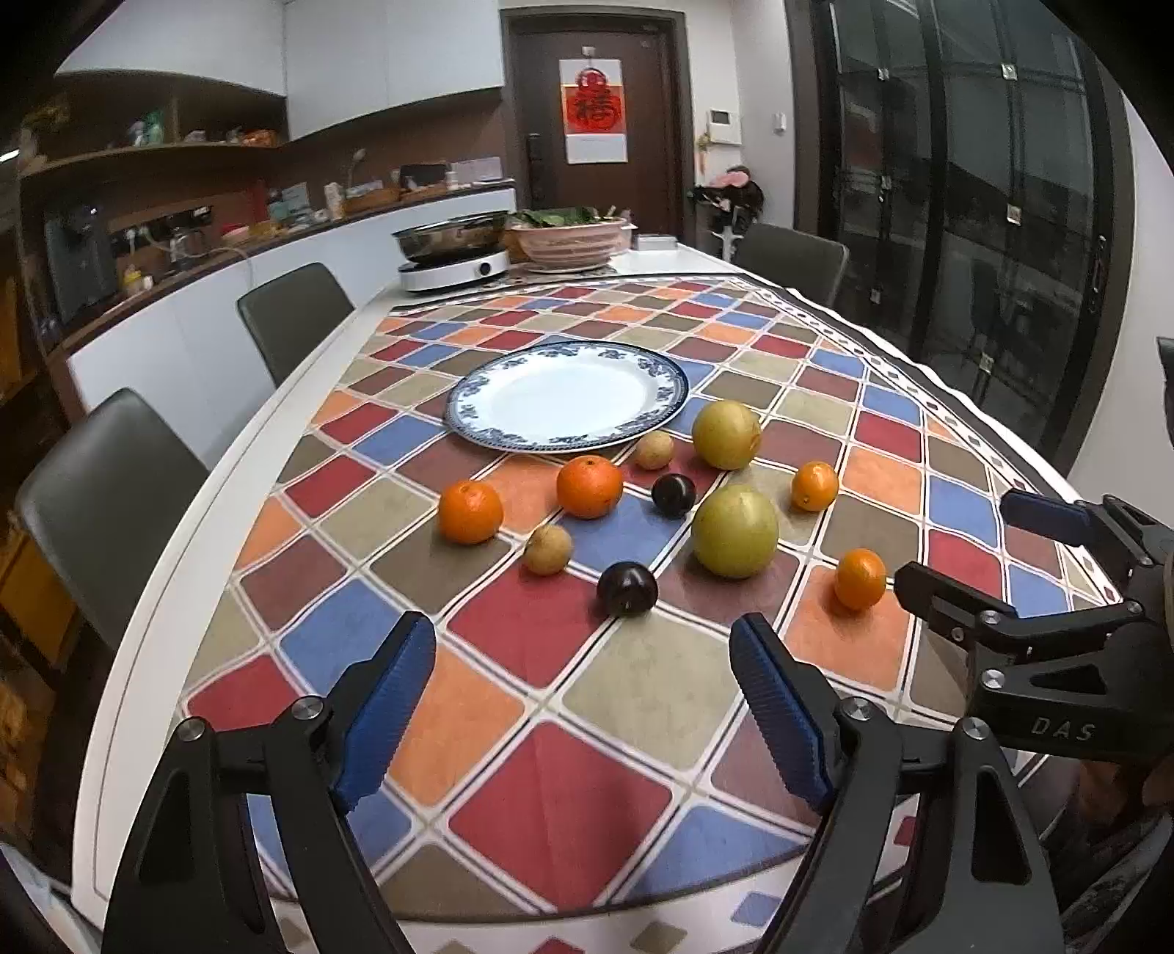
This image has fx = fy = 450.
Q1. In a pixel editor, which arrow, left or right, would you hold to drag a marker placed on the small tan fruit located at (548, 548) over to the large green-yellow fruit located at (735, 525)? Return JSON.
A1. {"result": "right"}

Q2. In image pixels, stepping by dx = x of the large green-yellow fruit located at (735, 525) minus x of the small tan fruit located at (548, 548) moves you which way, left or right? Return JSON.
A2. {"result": "right"}

